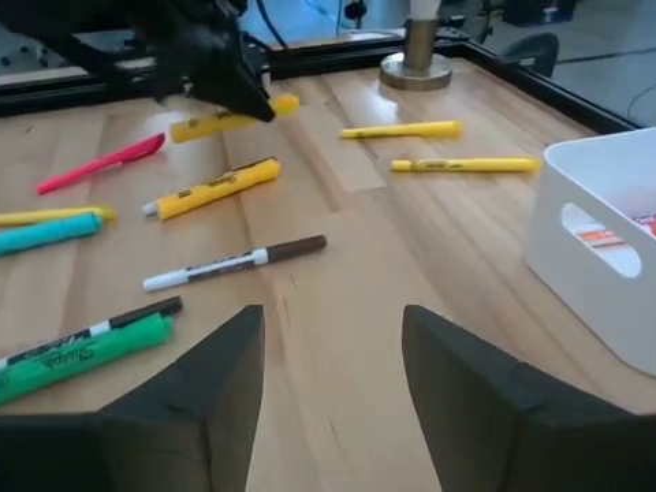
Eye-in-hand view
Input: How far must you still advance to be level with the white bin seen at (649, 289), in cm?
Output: Roughly 10.9 cm ahead of the tips.
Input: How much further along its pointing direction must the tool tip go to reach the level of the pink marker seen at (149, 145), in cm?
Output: 38.3 cm from the fingertips.
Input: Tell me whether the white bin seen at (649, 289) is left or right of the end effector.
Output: That's right.
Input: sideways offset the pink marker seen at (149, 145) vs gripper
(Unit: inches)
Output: For the pink marker seen at (149, 145): 6.5 in to the left.
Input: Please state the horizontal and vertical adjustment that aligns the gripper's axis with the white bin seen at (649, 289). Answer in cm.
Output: In the end effector's frame, pointing the fingers straight at the white bin seen at (649, 289) calls for a shift of 17.1 cm to the right and 4.2 cm down.
